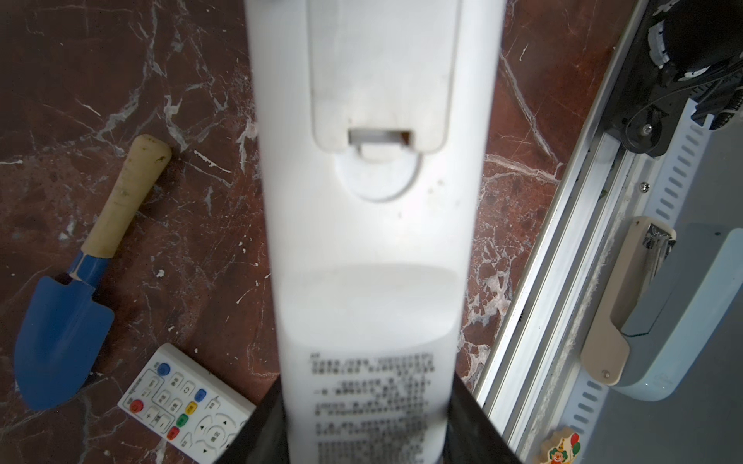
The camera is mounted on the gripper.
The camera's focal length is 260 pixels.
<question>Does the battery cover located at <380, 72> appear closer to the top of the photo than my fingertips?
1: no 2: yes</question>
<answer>2</answer>
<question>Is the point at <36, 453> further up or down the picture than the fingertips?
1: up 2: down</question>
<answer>2</answer>
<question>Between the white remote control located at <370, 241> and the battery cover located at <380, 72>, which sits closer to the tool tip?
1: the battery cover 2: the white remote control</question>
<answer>2</answer>
